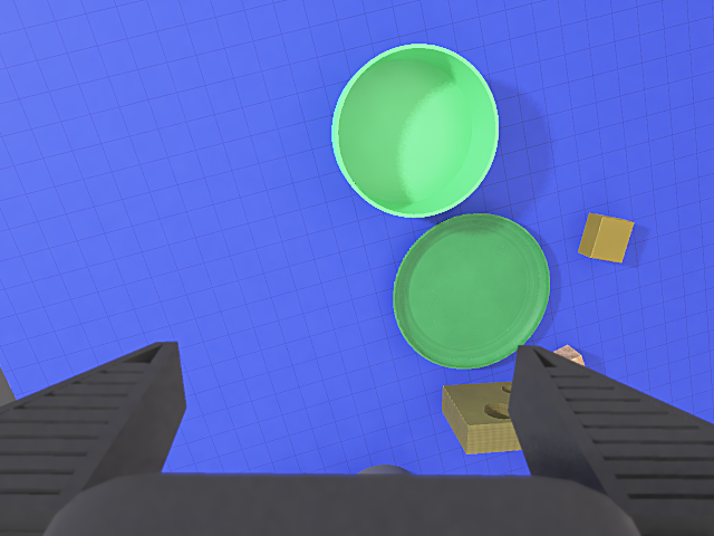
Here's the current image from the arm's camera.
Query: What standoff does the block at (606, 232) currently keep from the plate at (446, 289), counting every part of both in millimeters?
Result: 36 mm
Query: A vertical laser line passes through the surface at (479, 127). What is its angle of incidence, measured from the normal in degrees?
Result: 86 deg
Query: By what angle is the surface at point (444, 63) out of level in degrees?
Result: 86 deg
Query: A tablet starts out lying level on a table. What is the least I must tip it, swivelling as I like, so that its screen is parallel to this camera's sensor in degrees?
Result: 17 deg
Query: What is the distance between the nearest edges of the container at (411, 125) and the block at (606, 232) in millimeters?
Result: 129 mm
